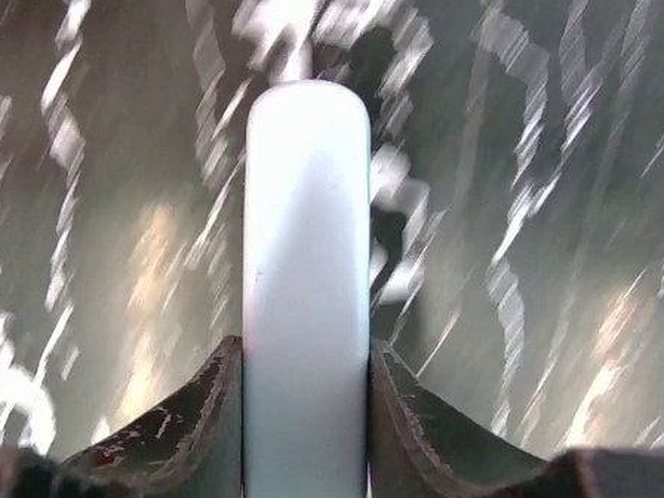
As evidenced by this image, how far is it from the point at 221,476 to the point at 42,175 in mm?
114

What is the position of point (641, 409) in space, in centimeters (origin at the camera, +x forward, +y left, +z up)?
(17.6, -9.4, -4.9)

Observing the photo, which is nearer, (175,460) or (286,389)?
(175,460)

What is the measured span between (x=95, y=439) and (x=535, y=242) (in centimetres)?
14.8

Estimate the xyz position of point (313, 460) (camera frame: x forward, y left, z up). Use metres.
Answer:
(0.122, 0.004, -0.045)

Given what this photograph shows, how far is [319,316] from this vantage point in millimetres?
124

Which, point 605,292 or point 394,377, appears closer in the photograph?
point 394,377

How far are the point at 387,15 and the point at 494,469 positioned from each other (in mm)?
129

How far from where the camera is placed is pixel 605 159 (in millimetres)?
166

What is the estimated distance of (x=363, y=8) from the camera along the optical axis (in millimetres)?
162

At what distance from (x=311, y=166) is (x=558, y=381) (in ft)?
0.344

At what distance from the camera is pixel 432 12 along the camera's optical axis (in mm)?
162

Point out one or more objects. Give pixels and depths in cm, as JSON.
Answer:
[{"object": "stapler", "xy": [307, 306], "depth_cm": 12.4}]

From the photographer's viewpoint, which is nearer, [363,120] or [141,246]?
[363,120]

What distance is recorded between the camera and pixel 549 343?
6.83 inches

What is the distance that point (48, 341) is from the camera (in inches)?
6.89

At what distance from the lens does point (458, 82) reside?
0.538 feet

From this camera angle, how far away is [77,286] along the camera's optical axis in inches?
6.80
